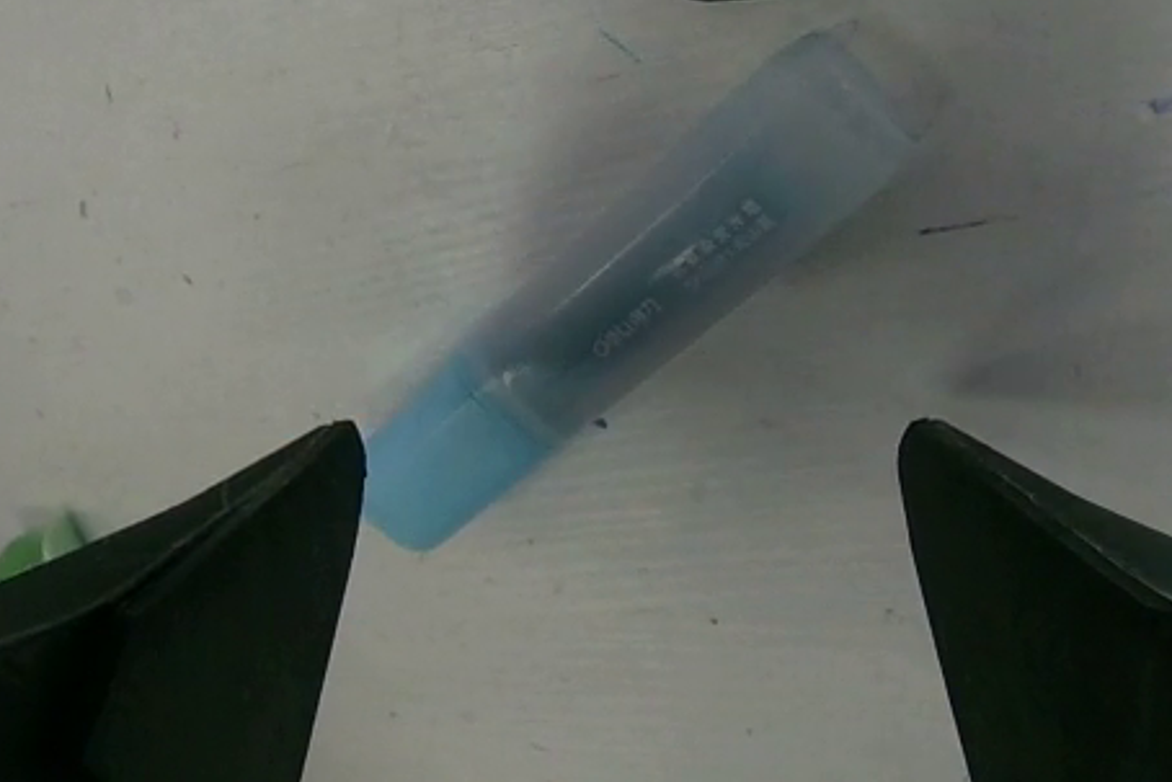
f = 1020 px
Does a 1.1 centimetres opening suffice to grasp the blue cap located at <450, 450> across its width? No
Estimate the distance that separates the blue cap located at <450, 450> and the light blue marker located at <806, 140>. As the crow flies, the blue cap located at <450, 450> to the light blue marker located at <806, 140> is 7.8 centimetres.
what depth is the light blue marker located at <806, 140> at The camera sees the light blue marker located at <806, 140> at a depth of 14.5 centimetres.
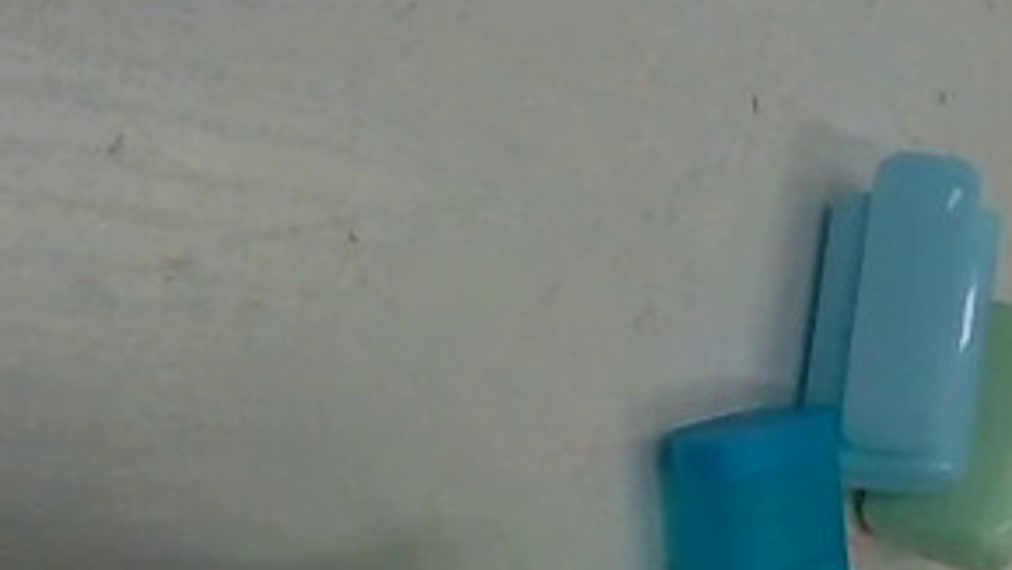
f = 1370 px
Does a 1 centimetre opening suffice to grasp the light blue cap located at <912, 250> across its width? No
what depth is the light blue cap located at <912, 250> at The camera sees the light blue cap located at <912, 250> at a depth of 18.3 centimetres.
